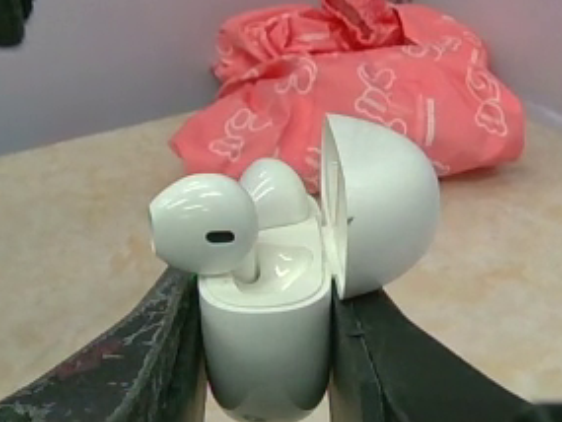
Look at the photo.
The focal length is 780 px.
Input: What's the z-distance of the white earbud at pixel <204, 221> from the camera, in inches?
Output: That's 4.4 inches.
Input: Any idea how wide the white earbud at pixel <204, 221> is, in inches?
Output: I'd estimate 0.6 inches.
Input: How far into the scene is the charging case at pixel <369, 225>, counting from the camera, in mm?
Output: That's 109 millimeters.
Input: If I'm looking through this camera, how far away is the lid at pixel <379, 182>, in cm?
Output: Its depth is about 11.2 centimeters.
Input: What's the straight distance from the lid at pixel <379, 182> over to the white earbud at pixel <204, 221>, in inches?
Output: The distance is about 1.0 inches.
